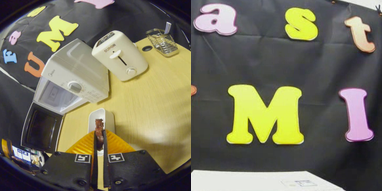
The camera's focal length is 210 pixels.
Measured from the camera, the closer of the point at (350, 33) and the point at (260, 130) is the point at (260, 130).
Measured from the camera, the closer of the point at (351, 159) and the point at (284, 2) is the point at (351, 159).
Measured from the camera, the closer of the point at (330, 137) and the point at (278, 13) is the point at (330, 137).
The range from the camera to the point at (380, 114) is 41.5 inches.
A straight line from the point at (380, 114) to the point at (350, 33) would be 21.1 inches long.
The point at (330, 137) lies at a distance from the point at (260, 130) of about 12.7 inches.
